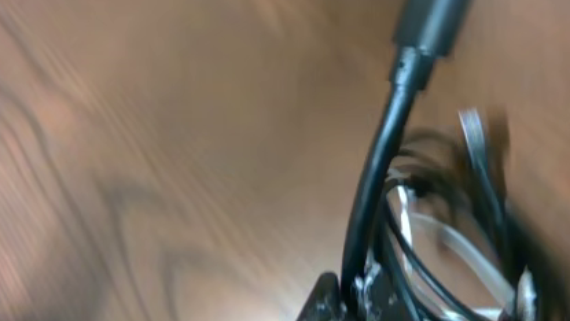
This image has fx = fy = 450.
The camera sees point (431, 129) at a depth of 34 cm.
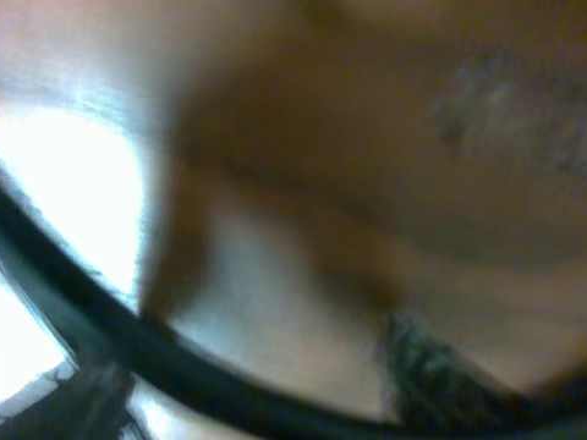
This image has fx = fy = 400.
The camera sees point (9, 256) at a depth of 8 cm.
